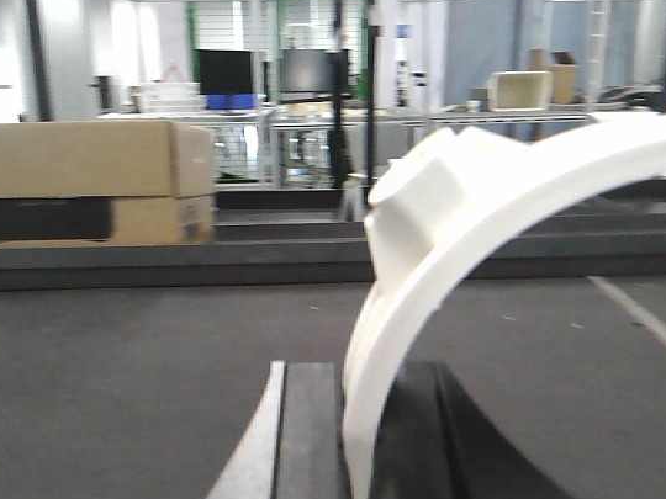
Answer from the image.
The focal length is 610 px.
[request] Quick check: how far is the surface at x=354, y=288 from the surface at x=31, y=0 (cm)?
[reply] 153.7 centimeters.
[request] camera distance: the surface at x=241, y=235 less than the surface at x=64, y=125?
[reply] No.
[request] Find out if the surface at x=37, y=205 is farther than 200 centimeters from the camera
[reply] No.
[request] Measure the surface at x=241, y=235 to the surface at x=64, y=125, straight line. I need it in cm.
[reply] 38.3 centimeters.
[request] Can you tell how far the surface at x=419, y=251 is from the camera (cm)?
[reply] 9.1 centimeters.
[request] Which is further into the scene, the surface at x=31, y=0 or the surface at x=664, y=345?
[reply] The surface at x=31, y=0.
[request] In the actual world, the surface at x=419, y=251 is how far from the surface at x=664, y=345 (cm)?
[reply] 84.6 centimeters.
